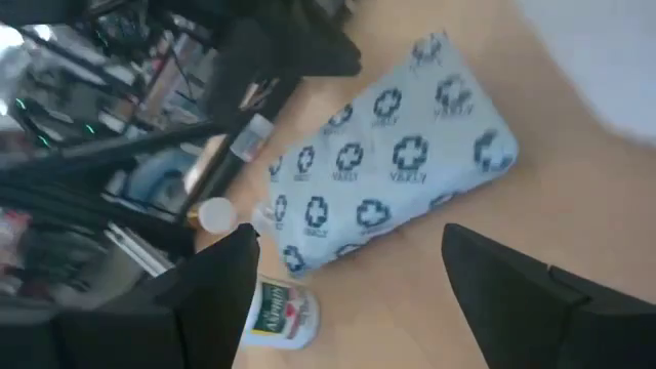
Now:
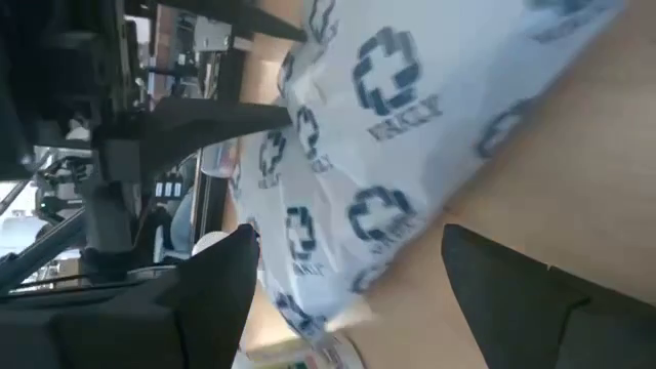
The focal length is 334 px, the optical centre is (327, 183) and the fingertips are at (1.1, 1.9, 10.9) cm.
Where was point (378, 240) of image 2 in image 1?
[366, 227]
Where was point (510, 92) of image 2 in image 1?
[456, 186]
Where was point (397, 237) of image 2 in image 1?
[375, 230]
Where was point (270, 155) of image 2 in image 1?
[305, 160]
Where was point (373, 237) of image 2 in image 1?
[364, 225]
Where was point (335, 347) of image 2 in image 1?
[305, 289]
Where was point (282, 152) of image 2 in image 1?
[312, 161]
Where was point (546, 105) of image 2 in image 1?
[465, 196]
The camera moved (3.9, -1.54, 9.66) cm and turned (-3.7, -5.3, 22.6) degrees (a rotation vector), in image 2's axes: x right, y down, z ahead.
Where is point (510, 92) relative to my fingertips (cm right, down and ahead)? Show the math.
Same point in image 1: (456, 186)
Lens distortion: small, but the parallax is too slight for a reliable depth
Depth ≈ 9.6 cm
Right of the camera = (x - centre x) · depth / focal length = (510 - 327) · 9.6 / 334 = 5.3 cm
Down from the camera = (y - centre y) · depth / focal length = (92 - 183) · 9.6 / 334 = -2.6 cm
From the fingertips = (right, down, depth) - fingertips = (5.3, -2.6, 9.6) - (1.1, 1.9, 10.9) = (4.2, -4.5, -1.3) cm
Between the fingers? no
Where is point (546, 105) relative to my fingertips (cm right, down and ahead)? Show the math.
Same point in image 1: (465, 196)
Lens distortion: too large to triangulate
Depth ≈ 9.8 cm
Right of the camera = (x - centre x) · depth / focal length = (546 - 327) · 9.8 / 334 = 6.4 cm
Down from the camera = (y - centre y) · depth / focal length = (105 - 183) · 9.8 / 334 = -2.3 cm
From the fingertips = (right, down, depth) - fingertips = (6.4, -2.3, 9.8) - (1.1, 1.9, 10.9) = (5.3, -4.2, -1.1) cm
Between the fingers? no
